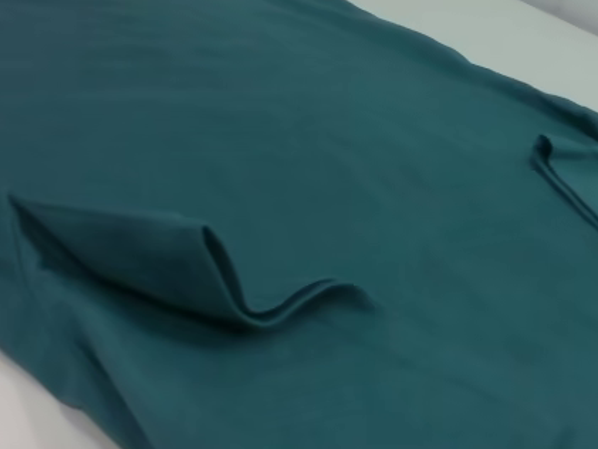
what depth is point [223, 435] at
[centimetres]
25.9 centimetres
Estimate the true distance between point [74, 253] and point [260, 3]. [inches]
17.7 inches
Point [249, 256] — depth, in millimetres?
359 millimetres
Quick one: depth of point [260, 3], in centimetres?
72.5 centimetres
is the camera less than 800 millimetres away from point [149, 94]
yes
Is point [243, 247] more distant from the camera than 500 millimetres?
no
